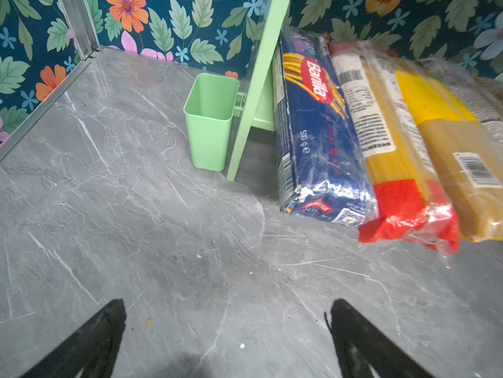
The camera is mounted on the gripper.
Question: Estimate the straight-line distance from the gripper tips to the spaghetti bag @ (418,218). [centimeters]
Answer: 15.9

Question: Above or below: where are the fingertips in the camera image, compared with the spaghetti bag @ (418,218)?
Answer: below

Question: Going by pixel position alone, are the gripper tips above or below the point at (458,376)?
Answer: above

